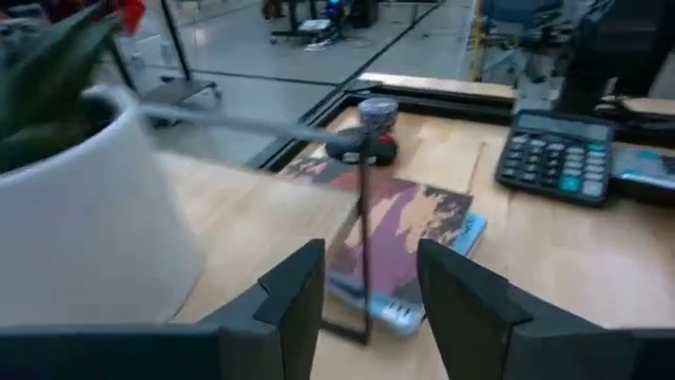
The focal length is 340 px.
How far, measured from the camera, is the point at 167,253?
126mm

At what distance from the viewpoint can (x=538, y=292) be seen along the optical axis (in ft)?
0.97

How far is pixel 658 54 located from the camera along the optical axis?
30.13 inches

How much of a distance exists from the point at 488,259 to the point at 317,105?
7.779ft

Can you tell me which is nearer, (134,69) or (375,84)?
(375,84)

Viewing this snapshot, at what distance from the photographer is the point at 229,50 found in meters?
3.85

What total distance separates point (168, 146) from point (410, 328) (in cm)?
234.6

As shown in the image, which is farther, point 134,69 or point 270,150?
point 134,69

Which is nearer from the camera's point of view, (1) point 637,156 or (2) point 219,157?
(1) point 637,156

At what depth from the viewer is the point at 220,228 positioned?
0.17 metres

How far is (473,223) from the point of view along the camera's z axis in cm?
33.4

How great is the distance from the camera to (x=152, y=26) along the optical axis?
3.55 metres

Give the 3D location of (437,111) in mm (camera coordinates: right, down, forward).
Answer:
(165, -141, 584)

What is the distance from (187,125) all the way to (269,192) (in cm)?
257.9

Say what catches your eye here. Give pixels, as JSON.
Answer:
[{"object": "pot", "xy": [85, 211]}]

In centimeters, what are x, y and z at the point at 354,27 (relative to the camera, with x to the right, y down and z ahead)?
(18.0, -207.9, 427.2)

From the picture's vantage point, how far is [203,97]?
2.80 meters
